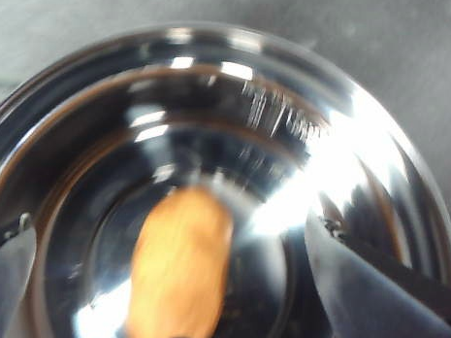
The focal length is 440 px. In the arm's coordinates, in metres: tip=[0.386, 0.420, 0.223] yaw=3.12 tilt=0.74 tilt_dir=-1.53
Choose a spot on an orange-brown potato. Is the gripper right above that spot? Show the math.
Orange-brown potato: at (175, 289)
Going straight down, the gripper lands at: (182, 276)
Gap right in the picture ~ 0.001 m
Gap up in the picture ~ -0.018 m
Picture right, in the arm's axes = (cos(yaw), sin(yaw)) = (cos(3.12), sin(3.12)) = (-1.000, 0.022)
Picture up, in the arm's axes = (-sin(yaw), cos(yaw)) = (-0.022, -1.000)
Move = gap right * picture right + gap up * picture up = 0.001 * (-1.000, 0.022) + (-0.018) * (-0.022, -1.000) = (-0.001, 0.018) m
Goal = tip + move = (0.386, 0.420) + (-0.001, 0.018) = (0.385, 0.438) m
Distance to move = sqrt((-0.001)**2 + 0.018**2) = 0.018 m
Lined up (within 0.02 m)? 0.018 < 0.02, so yes
